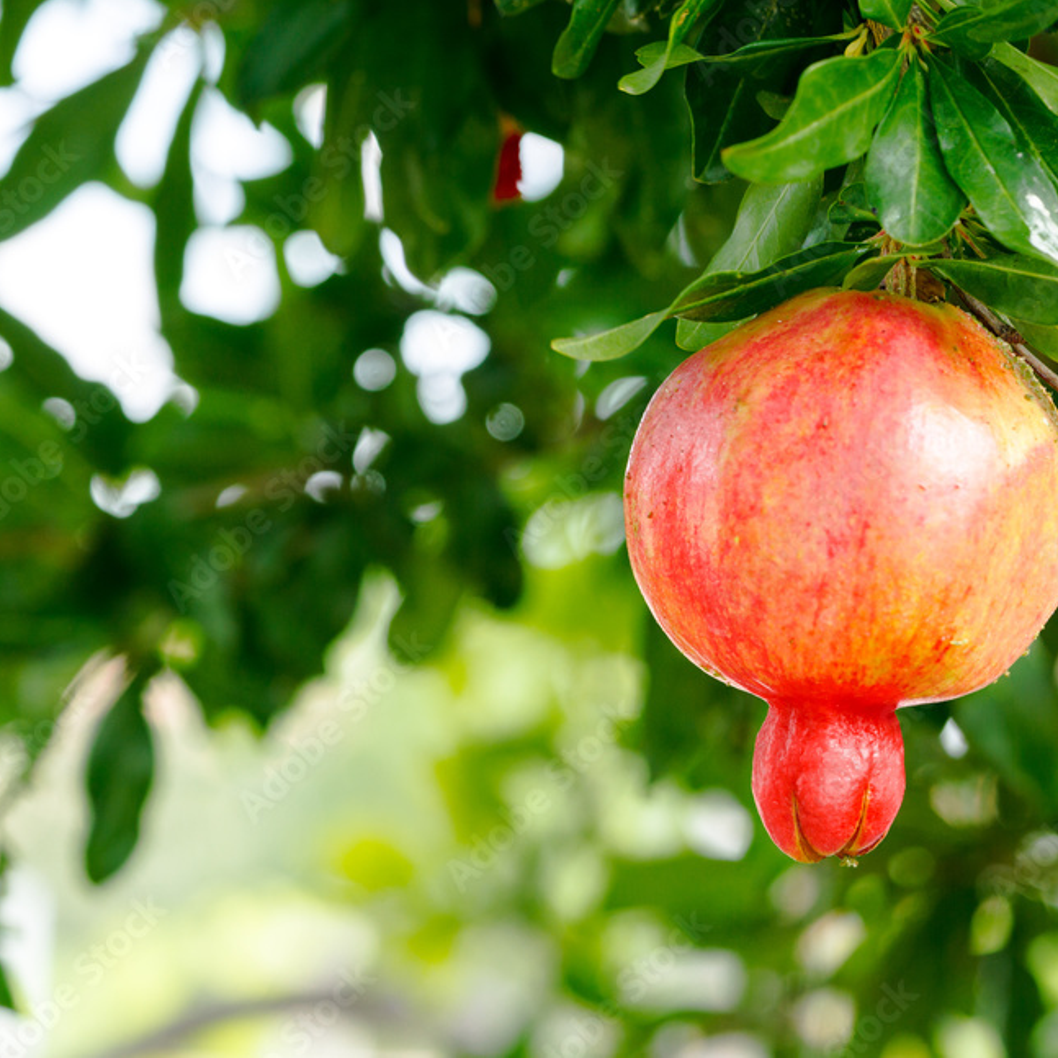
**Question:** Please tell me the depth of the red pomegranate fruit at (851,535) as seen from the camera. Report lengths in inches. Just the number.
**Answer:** 13.0

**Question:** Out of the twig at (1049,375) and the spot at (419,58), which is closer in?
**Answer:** twig at (1049,375)

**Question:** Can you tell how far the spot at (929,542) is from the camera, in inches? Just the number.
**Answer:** 13.1

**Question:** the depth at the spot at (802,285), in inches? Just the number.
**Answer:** 14.1

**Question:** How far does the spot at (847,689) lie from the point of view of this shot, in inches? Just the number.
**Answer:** 13.5

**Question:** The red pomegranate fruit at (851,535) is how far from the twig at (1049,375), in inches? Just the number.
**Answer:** 2.2

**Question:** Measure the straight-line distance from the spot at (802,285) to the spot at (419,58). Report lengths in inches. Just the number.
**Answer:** 7.8

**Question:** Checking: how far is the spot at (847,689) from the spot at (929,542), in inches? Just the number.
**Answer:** 1.2

